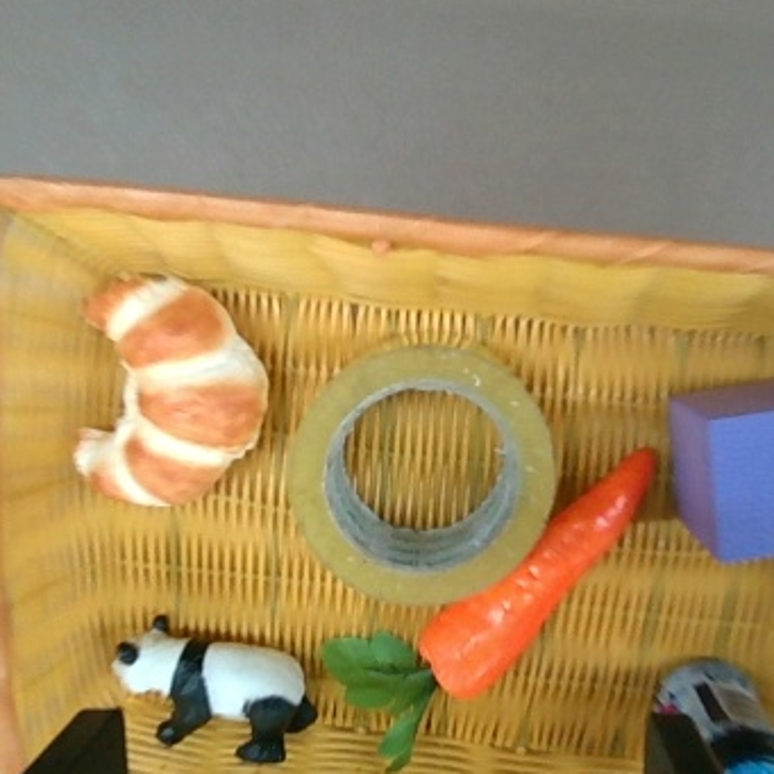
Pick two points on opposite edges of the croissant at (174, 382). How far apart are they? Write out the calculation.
Real size ≈ 9.7 cm
Endpoints: (164, 508), (182, 282)
Size in pixels = √((182 − 164)² + (508 − 282)²) = 227 px
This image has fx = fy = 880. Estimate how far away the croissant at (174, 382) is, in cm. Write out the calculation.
Distance = focal length × real size / size in pixels = 880 × 9.7 / 227 = 37.6 cm
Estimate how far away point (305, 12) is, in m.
0.376
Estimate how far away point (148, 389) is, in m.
0.358
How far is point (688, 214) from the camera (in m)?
0.393
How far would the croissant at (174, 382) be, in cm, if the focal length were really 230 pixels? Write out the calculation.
Distance = focal length × real size / size in pixels = 230 × 9.7 / 227 = 9.8 cm
